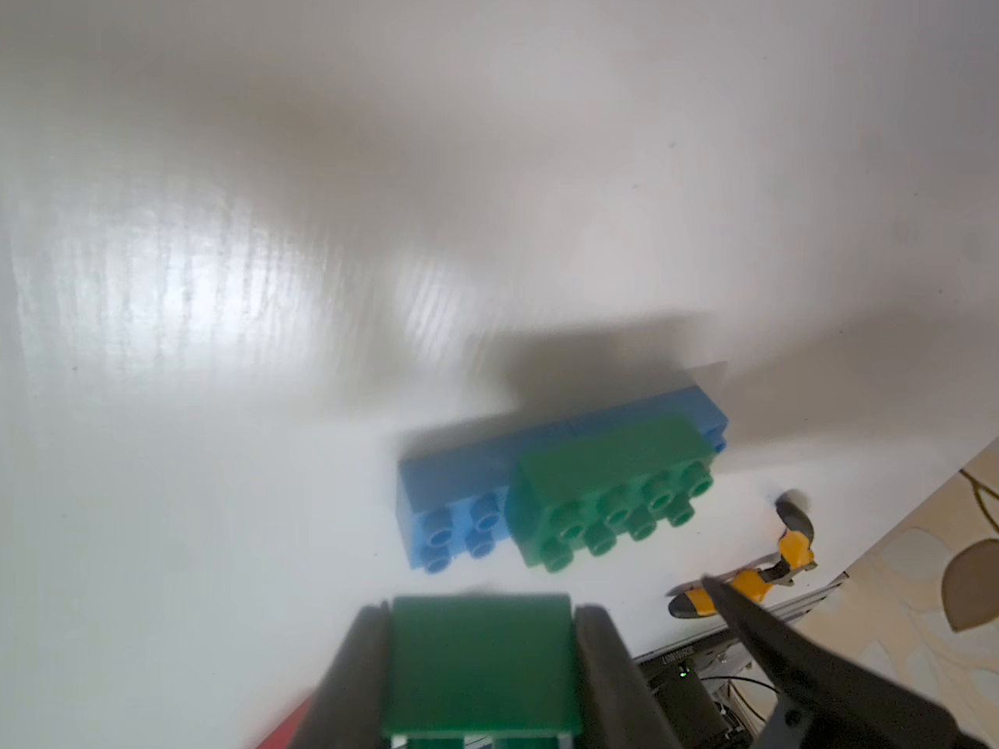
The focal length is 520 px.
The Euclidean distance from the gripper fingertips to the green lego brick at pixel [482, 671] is 1.6 cm.
